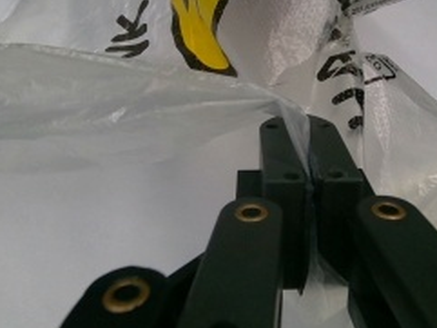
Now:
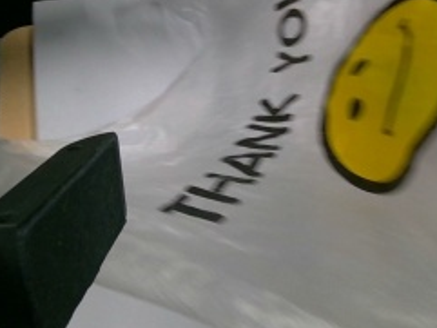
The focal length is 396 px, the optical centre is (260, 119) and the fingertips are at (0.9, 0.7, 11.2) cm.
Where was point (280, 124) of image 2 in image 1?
[139, 37]
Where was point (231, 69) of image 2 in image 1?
out of view
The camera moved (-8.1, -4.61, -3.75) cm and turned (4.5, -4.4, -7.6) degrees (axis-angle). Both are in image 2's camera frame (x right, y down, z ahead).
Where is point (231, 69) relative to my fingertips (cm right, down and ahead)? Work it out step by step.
Same point in image 1: out of view, so can't triangulate
Depth ≈ 35.0 cm
Right of the camera = (x - centre x) · depth / focal length = (231 - 260) · 35.0 / 396 = -2.6 cm
Down from the camera = (y - centre y) · depth / focal length = (69 - 119) · 35.0 / 396 = -4.4 cm
Offset = (right, down, depth) - fingertips = (-2.6, -4.4, 35.0) - (0.9, 0.7, 11.2) = (-3.5, -5.1, 23.8) cm
Is that point where the fingertips would close? no
